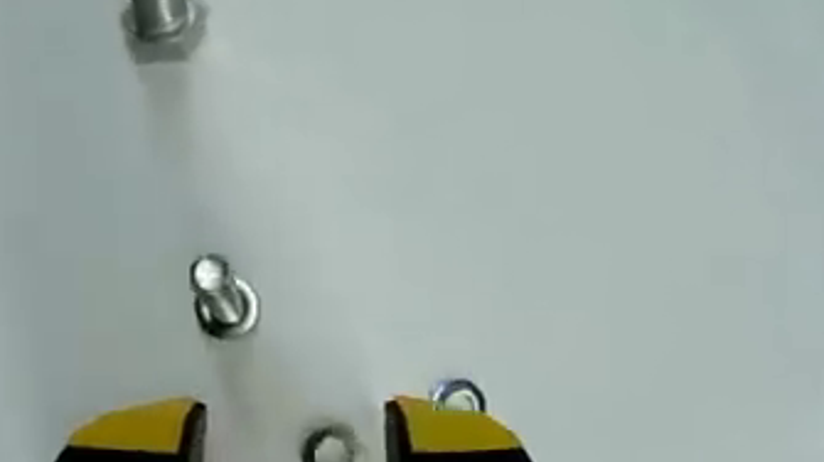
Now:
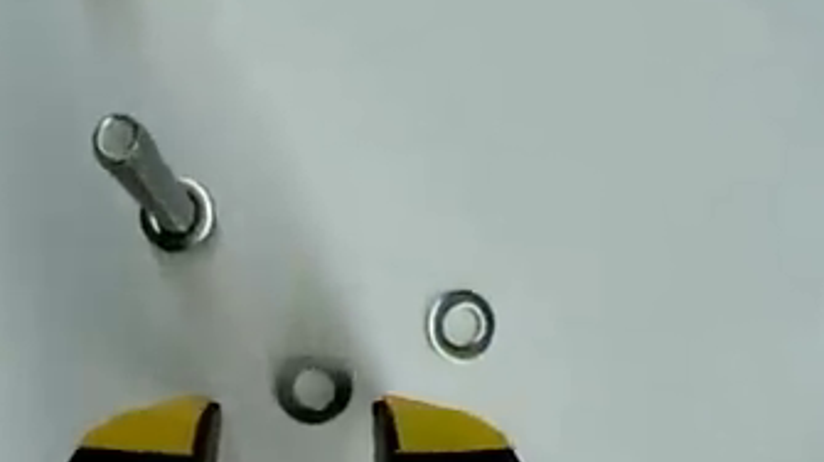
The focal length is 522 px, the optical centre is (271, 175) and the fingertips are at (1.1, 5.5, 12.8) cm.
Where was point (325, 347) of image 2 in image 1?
[343, 416]
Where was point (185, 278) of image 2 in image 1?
[228, 361]
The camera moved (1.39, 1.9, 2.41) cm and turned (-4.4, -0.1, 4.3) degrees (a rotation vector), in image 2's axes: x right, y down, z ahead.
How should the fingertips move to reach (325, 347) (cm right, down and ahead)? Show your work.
Match in image 1: (343, 416)
Lens distortion: too large to triangulate
Depth ~ 13.1 cm
Right of the camera ~ 1.4 cm
Down from the camera ~ 4.5 cm
Offset = (right, down, depth) - fingertips = (1.4, 4.5, 13.1) - (1.1, 5.5, 12.8) = (0.3, -1.0, 0.3) cm
Would closing now pinch that exact spot? yes
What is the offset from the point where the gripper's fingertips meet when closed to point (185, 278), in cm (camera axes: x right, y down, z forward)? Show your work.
Match in image 1: (228, 361)
Lens distortion: small
Without the rotation = (228, 361) rotated by (4.4, 0.1, -4.3) degrees = (242, 320)
Parallax in x = 242 - 185 = 57 px
Pixels from centre = 242 - 271 = -29 px
Depth = (focal length * move right - pixels from centre * move ahead) / parallax = (522 * 1.39 - (-29) * 2.41) / 57 = (725.58 - (-69.89)) / 57 = 795.47 / 57 = 14.0 cm
Right of the camera ~ -2.4 cm
Down from the camera ~ 2.9 cm
Offset = (right, down, depth) - fingertips = (-2.4, 2.9, 14.0) - (1.1, 5.5, 12.8) = (-3.5, -2.6, 1.2) cm
Would closing now pinch that exact spot? no
